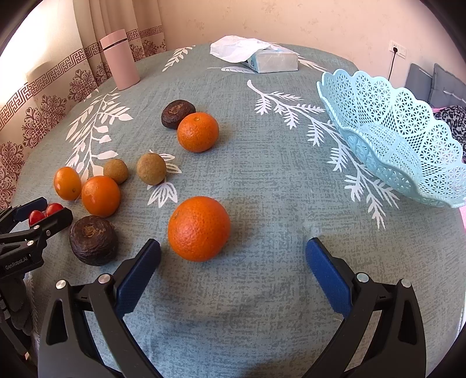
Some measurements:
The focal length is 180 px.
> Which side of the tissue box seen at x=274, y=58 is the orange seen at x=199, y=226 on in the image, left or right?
left
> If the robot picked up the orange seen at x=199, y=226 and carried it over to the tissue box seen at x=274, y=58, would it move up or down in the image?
up
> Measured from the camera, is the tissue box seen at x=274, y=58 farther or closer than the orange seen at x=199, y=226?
farther
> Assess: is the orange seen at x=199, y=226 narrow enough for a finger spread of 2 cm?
No
